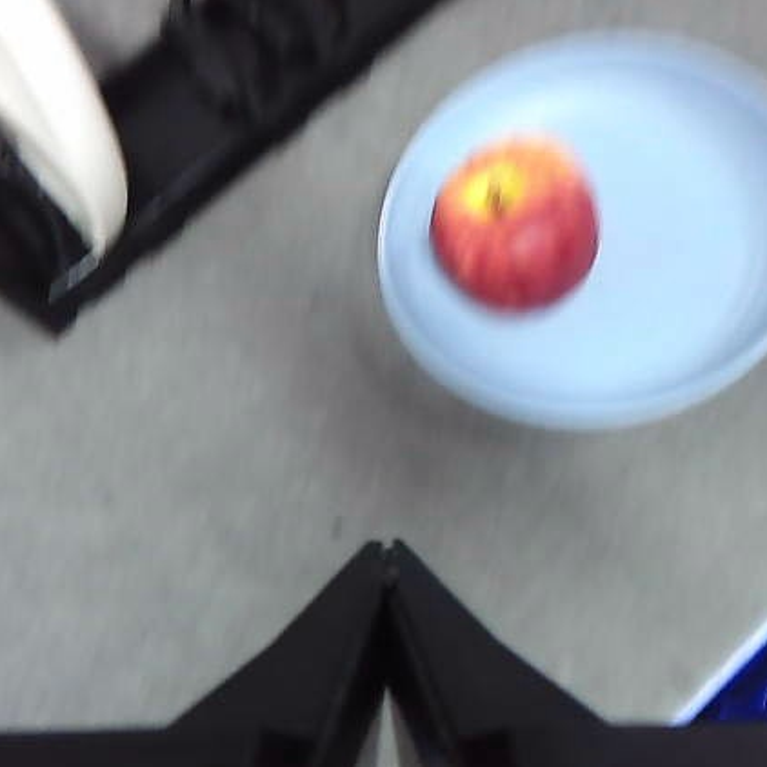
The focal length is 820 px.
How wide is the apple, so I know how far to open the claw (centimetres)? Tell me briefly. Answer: Looks like 7.6 cm.
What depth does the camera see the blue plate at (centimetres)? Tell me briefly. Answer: It's 40.3 cm away.
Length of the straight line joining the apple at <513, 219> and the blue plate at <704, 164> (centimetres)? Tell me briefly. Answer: About 10.3 cm.
